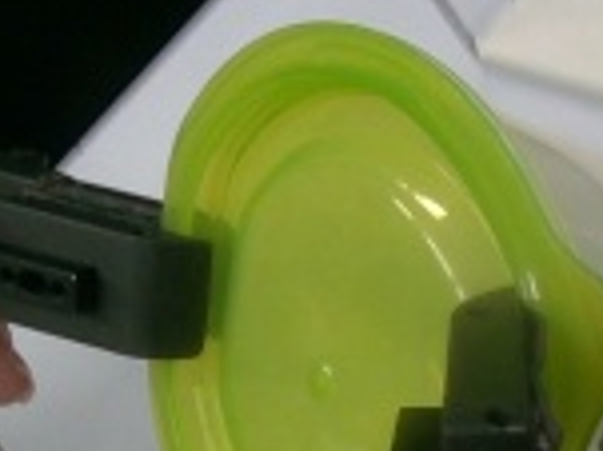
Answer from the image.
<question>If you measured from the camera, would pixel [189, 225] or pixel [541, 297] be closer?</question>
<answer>In the comparison between pixel [189, 225] and pixel [541, 297], the closer to the camera is pixel [541, 297].</answer>
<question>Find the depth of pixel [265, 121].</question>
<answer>The camera depth at pixel [265, 121] is 16.5 cm.</answer>
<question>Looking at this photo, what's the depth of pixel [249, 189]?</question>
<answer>The z-distance from the camera to pixel [249, 189] is 17.1 cm.</answer>
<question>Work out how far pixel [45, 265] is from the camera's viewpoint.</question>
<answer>From the lens, pixel [45, 265] is about 16.5 cm away.</answer>
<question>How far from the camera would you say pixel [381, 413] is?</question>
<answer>The distance from the camera to pixel [381, 413] is 14.7 cm.</answer>
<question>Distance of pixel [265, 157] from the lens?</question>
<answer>From the lens, pixel [265, 157] is about 16.8 cm away.</answer>
